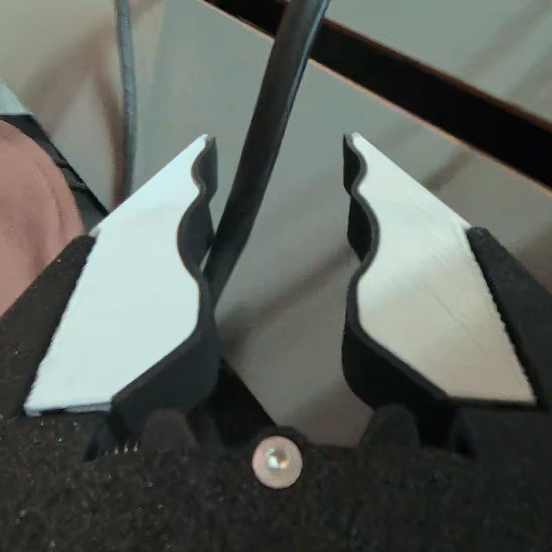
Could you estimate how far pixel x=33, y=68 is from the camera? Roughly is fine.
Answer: 14 inches
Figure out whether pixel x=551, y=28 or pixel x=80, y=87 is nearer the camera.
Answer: pixel x=551, y=28
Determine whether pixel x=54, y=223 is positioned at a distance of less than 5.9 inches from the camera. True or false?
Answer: false
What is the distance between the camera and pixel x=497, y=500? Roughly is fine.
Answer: 2 inches
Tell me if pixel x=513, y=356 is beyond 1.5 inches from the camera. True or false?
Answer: true
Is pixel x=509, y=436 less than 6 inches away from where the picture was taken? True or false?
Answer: true
